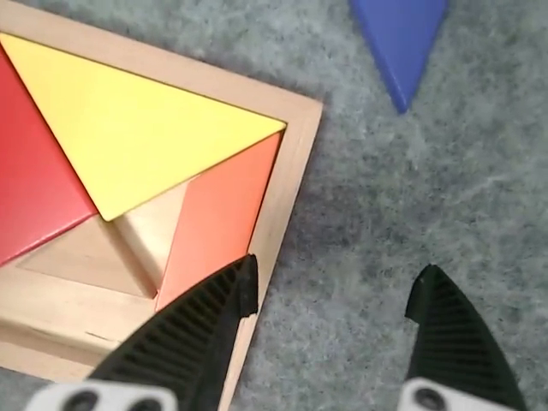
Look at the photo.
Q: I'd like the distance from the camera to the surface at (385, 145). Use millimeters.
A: 141 millimeters.
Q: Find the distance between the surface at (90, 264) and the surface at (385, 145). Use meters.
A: 0.11 meters.
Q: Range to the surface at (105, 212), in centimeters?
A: 14 centimeters.
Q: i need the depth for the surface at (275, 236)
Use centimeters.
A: 14 centimeters.
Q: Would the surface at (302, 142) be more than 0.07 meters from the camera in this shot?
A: Yes.
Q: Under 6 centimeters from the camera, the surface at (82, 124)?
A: No.
